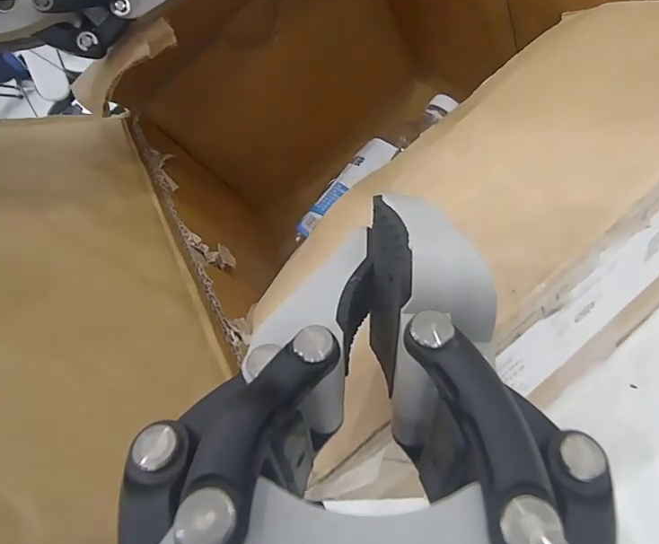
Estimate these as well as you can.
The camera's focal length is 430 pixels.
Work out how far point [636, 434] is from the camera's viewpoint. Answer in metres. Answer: approximately 0.214 meters
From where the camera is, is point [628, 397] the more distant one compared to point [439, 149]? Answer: yes
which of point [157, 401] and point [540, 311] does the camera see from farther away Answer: point [157, 401]
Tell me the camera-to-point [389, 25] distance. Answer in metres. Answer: approximately 0.345 meters
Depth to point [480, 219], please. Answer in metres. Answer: approximately 0.150 meters
